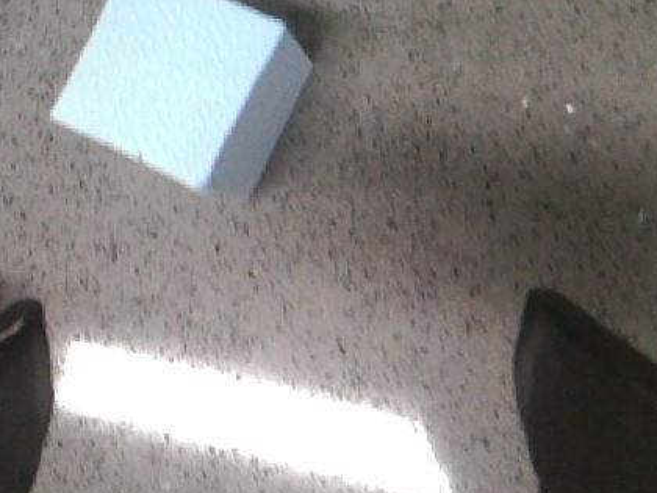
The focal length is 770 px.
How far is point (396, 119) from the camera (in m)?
0.292
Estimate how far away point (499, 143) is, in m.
0.284
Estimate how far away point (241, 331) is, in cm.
29.2
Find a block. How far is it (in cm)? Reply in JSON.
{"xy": [188, 79], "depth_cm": 24.2}
